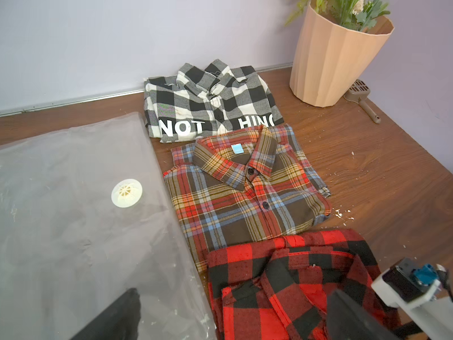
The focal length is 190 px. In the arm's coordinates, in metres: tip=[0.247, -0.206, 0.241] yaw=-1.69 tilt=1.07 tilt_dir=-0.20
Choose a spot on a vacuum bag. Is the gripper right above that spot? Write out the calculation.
Vacuum bag: pixel (61, 224)
Spot straight below the gripper: (209, 308)
Gap right in the image ≈ -0.246 m
Gap up in the image ≈ 0.109 m
Image right, in the arm's axes = (cos(yaw), sin(yaw)) = (cos(-1.69), sin(-1.69)) = (-0.119, -0.993)
Image up, in the arm's axes = (-sin(yaw), cos(yaw)) = (0.993, -0.119)
Move = gap right · image right + gap up · image up = -0.246 · (-0.119, -0.993) + 0.109 · (0.993, -0.119) = (0.138, 0.231) m
Goal = tip + move = (0.247, -0.206) + (0.138, 0.231) = (0.385, 0.025) m
Distance to move = √(0.138² + 0.231²) = 0.269 m
Lined up (within 0.02 m)? 0.269 ≥ 0.02, so no
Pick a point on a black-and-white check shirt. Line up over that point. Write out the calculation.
Black-and-white check shirt: pixel (209, 102)
Spot straight below the gripper: (209, 308)
Gap right in the image ≈ -0.025 m
Gap up in the image ≈ 0.381 m
Image right, in the arm's axes = (cos(yaw), sin(yaw)) = (cos(-1.69), sin(-1.69)) = (-0.119, -0.993)
Image up, in the arm's axes = (-sin(yaw), cos(yaw)) = (0.993, -0.119)
Move = gap right · image right + gap up · image up = -0.025 · (-0.119, -0.993) + 0.381 · (0.993, -0.119) = (0.381, -0.021) m
Goal = tip + move = (0.247, -0.206) + (0.381, -0.021) = (0.628, -0.227) m
Distance to move = √(0.381² + (-0.021)²) = 0.382 m
Lined up to begin with (within 0.02 m)? 0.382 ≥ 0.02, so no
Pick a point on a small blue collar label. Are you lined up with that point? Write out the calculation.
Small blue collar label: pixel (237, 149)
Spot straight below the gripper: (209, 308)
Gap right in the image ≈ 0.039 m
Gap up in the image ≈ 0.249 m
Image right, in the arm's axes = (cos(yaw), sin(yaw)) = (cos(-1.69), sin(-1.69)) = (-0.119, -0.993)
Image up, in the arm's axes = (-sin(yaw), cos(yaw)) = (0.993, -0.119)
Move = gap right · image right + gap up · image up = 0.039 · (-0.119, -0.993) + 0.249 · (0.993, -0.119) = (0.243, -0.068) m
Goal = tip + move = (0.247, -0.206) + (0.243, -0.068) = (0.490, -0.274) m
Distance to move = √(0.243² + (-0.068)²) = 0.252 m
Lined up (within 0.02 m)? 0.252 ≥ 0.02, so no
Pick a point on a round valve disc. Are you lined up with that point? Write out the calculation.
Round valve disc: pixel (126, 193)
Spot straight below the gripper: (209, 308)
Gap right in the image ≈ -0.160 m
Gap up in the image ≈ 0.166 m
Image right, in the arm's axes = (cos(yaw), sin(yaw)) = (cos(-1.69), sin(-1.69)) = (-0.119, -0.993)
Image up, in the arm's axes = (-sin(yaw), cos(yaw)) = (0.993, -0.119)
Move = gap right · image right + gap up · image up = -0.160 · (-0.119, -0.993) + 0.166 · (0.993, -0.119) = (0.184, 0.139) m
Goal = tip + move = (0.247, -0.206) + (0.184, 0.139) = (0.431, -0.067) m
Distance to move = √(0.184² + 0.139²) = 0.231 m
Lined up (within 0.02 m)? 0.231 ≥ 0.02, so no
